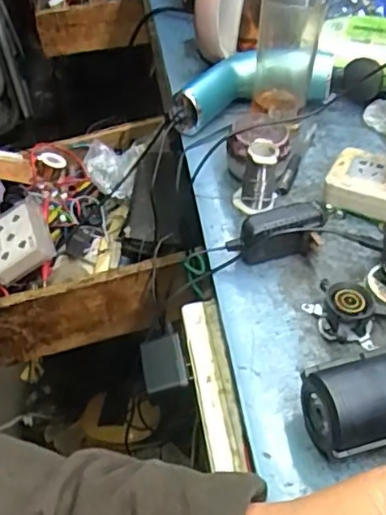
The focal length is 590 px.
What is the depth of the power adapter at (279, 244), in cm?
50.5
